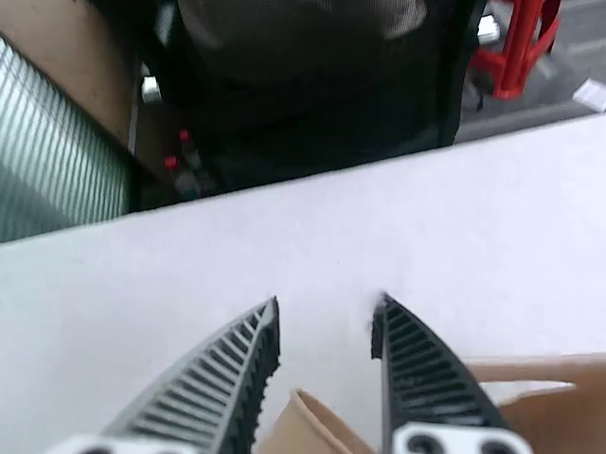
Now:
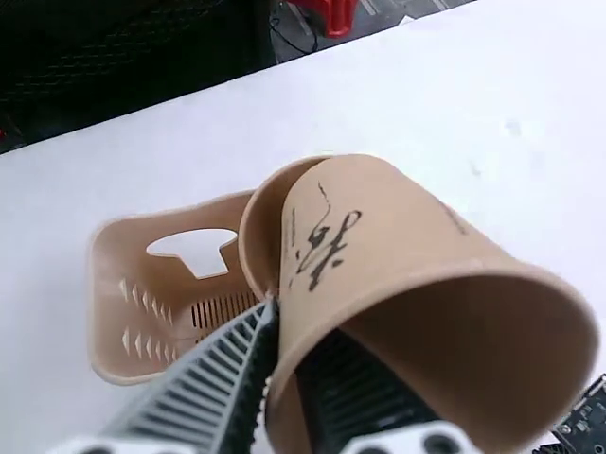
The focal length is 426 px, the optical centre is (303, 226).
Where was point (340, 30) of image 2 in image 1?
[510, 90]
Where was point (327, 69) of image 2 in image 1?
[582, 139]
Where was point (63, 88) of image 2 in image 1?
[251, 132]
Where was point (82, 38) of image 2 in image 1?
[280, 86]
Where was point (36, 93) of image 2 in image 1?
[225, 134]
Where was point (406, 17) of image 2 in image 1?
[589, 81]
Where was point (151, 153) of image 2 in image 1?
[362, 217]
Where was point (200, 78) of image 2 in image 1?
[379, 132]
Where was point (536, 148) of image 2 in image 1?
out of view
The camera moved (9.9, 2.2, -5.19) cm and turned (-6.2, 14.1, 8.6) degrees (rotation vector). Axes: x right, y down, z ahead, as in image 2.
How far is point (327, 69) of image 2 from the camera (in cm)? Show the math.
In image 1: (582, 139)
Lens distortion: small
With the camera's turn undone = (582, 139) rotated by (6.2, -14.1, -8.6) degrees = (440, 72)
Disparity in x = 440 - 327 = 113 px
Pixels from centre = 440 - 303 = 137 px
Depth = (focal length · move right - pixels from centre · move ahead) / disparity = (426 · 9.9 - 137 · (-5.19)) / 113 = (4217.4 - (-711.03)) / 113 = 4928.43 / 113 = 43.6 cm
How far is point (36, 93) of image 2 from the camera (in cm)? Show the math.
In image 1: (225, 134)
Lens distortion: small
With the camera's turn undone = (225, 134) rotated by (6.2, -14.1, -8.6) degrees = (86, 97)
Disparity in x = 86 - 36 = 50 px
Pixels from centre = 86 - 303 = -217 px
Depth = (focal length · move right - pixels from centre · move ahead) / disparity = (426 · 9.9 - (-217) · (-5.19)) / 50 = (4217.4 - 1126.23) / 50 = 3091.17 / 50 = 61.8 cm
